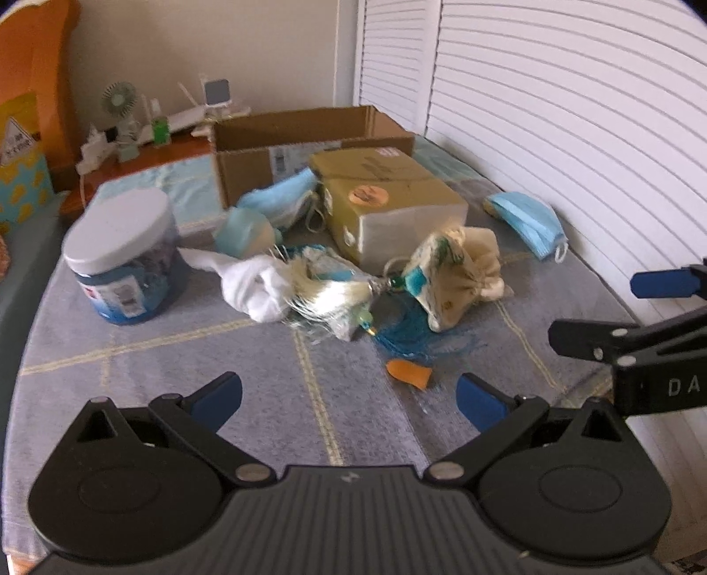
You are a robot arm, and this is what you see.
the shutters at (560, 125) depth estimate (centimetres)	29.2
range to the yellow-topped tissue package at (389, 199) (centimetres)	23.4
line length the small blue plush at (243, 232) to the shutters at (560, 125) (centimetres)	36.7
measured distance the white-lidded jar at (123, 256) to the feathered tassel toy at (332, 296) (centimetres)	14.5
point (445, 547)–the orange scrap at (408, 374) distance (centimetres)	15.3
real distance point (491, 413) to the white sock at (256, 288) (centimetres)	16.5
